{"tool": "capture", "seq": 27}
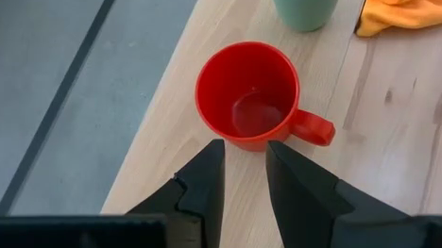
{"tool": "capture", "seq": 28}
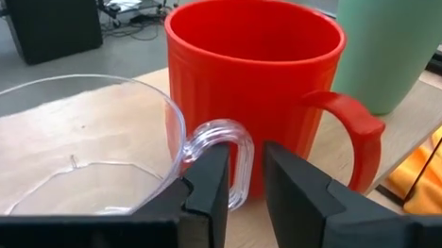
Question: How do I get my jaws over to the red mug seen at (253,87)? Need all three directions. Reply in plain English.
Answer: The move that takes the tool tip to the red mug seen at (253,87), in its own frame, is 0.4 cm right, 1.8 cm up and 2.0 cm forward.

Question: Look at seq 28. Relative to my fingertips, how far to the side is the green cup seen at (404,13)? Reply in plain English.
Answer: To line the gripper up with the green cup seen at (404,13), it needs to move 10.9 cm right.

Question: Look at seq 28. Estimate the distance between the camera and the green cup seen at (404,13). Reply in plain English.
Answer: From the look of it, the green cup seen at (404,13) is 19.4 cm from the camera.

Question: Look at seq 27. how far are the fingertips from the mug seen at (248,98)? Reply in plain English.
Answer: From the fingertips, the distance to the mug seen at (248,98) comes to 22.9 cm.

